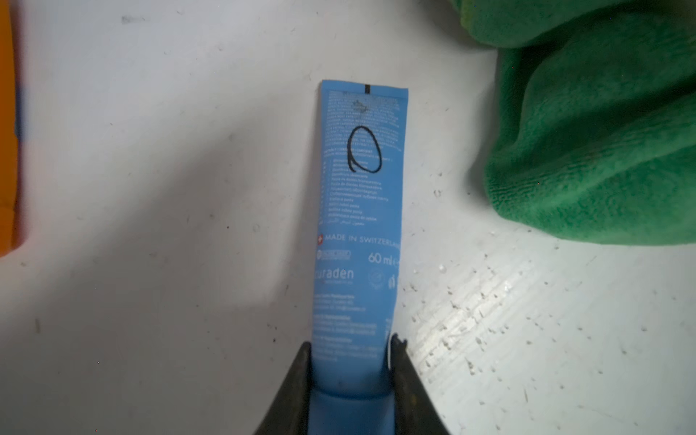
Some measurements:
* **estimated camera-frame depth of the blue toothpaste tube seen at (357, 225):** 10.0 centimeters
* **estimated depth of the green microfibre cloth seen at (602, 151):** 7.3 centimeters
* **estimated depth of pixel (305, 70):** 12.7 centimeters
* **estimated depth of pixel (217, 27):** 13.4 centimeters
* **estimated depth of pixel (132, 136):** 13.2 centimeters
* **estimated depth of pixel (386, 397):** 8.4 centimeters
